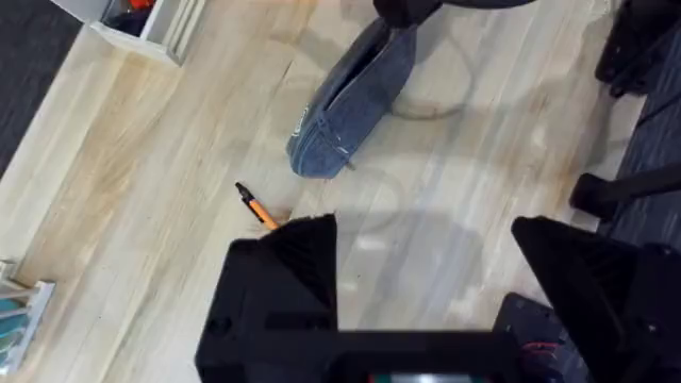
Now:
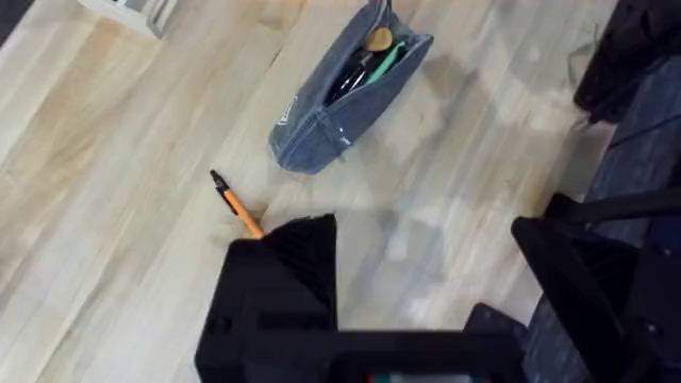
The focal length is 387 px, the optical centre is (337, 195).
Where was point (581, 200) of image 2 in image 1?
[612, 178]
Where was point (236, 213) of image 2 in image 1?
[262, 221]
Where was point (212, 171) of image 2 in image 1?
[237, 184]
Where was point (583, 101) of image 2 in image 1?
[605, 75]
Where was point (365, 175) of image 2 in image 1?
[382, 173]
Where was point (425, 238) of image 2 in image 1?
[448, 231]
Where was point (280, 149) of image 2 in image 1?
[292, 158]
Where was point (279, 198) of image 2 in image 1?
[301, 204]
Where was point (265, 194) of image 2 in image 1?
[288, 201]
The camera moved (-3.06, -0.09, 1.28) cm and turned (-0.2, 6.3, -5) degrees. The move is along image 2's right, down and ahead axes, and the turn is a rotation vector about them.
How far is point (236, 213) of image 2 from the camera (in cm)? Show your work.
In image 1: (262, 221)
Lens distortion: small
Without the rotation = (262, 221) rotated by (0.2, -6.3, 5) degrees = (215, 212)
Disparity in x = 215 - 236 = -21 px
Pixels from centre = 215 - 337 = -122 px
Depth = (focal length * move right - pixels from centre * move ahead) / disparity = (387 * (-3.06) - (-122) * 1.28) / (-21) = (-1184.22 - (-156.16)) / (-21) = -1028.06 / (-21) = 49.0 cm
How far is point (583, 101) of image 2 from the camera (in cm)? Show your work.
In image 1: (605, 75)
Lens distortion: small
Without the rotation = (605, 75) rotated by (0.2, -6.3, 5) degrees = (555, 102)
Disparity in x = 555 - 583 = -28 px
Pixels from centre = 555 - 337 = 218 px
Depth = (focal length * move right - pixels from centre * move ahead) / disparity = (387 * (-3.06) - 218 * 1.28) / (-28) = (-1184.22 - 279.04) / (-28) = -1463.26 / (-28) = 52.3 cm
